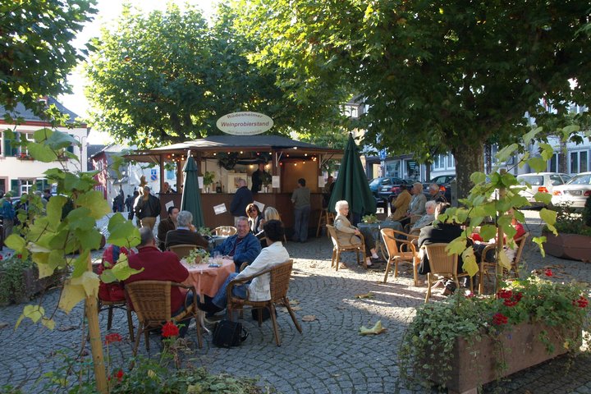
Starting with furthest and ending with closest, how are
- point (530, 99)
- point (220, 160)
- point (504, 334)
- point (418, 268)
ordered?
point (220, 160) > point (530, 99) > point (418, 268) > point (504, 334)

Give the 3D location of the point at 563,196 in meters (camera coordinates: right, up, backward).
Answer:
(10.76, 0.02, -20.50)

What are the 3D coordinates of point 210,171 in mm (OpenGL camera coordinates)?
(-3129, 952, -18812)

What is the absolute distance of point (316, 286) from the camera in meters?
8.07

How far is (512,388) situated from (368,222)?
617cm

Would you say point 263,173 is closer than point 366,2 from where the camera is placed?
No

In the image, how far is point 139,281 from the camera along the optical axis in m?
4.60

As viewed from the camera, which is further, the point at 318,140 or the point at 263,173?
the point at 318,140

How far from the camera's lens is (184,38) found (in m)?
18.6

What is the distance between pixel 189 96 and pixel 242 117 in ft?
10.2

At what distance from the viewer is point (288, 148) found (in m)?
14.1

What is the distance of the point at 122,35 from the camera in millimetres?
19031

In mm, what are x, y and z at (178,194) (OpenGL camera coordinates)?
(-3528, 62, -15406)

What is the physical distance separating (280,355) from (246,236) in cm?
196

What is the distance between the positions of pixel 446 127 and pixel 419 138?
0.60 metres

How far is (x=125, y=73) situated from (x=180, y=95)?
2.15 meters

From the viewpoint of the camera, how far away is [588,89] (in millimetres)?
9523

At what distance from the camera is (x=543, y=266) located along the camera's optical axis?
9469mm

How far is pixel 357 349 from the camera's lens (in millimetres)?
5004

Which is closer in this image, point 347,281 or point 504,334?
point 504,334

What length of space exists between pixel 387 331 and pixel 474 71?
707 centimetres

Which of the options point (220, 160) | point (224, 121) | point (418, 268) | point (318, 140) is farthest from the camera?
point (318, 140)

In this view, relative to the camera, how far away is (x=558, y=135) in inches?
165
